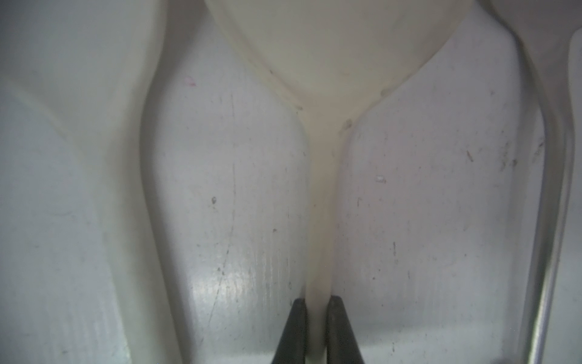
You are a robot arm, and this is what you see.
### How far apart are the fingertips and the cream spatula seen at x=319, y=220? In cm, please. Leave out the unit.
3.9

